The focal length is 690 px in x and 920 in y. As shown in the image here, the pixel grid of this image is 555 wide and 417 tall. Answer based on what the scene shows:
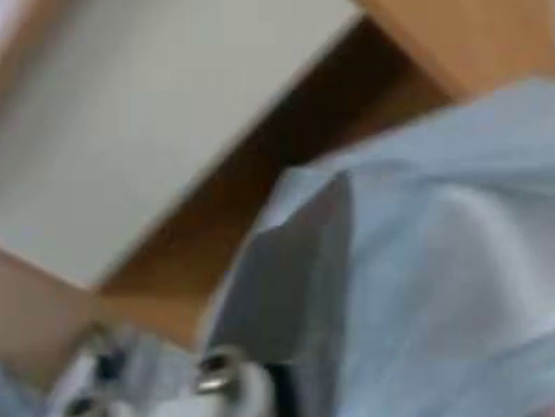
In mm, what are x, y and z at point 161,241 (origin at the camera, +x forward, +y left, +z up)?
(760, 114, -24)

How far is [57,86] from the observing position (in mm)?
517

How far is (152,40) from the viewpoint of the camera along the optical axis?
1.586 ft

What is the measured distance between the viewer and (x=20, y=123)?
0.543 metres

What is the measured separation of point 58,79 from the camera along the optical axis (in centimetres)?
51.3

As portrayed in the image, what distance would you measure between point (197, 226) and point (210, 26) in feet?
1.134

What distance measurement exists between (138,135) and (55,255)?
15.3cm

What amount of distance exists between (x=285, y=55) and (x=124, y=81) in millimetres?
112

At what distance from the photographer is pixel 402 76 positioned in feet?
2.525

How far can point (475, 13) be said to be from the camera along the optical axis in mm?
551

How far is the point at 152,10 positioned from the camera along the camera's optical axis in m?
0.466

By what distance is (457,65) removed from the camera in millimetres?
495

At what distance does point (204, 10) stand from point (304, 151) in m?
0.424

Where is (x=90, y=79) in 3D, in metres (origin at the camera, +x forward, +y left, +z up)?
(0.510, 0.124, 0.068)

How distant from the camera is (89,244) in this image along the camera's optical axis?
0.637 meters

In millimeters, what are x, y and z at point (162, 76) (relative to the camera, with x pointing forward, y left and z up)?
(505, 76, 70)
